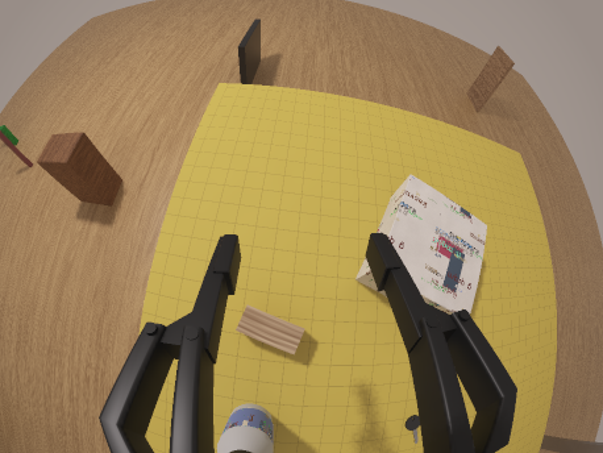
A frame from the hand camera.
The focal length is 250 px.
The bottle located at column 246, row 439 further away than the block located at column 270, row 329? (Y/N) N.
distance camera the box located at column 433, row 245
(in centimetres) 25 cm.
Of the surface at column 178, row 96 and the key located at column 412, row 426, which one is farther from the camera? The surface at column 178, row 96.
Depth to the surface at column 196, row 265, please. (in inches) 11 in.
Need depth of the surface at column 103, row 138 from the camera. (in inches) 51 in.
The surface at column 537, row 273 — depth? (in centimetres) 33 cm.
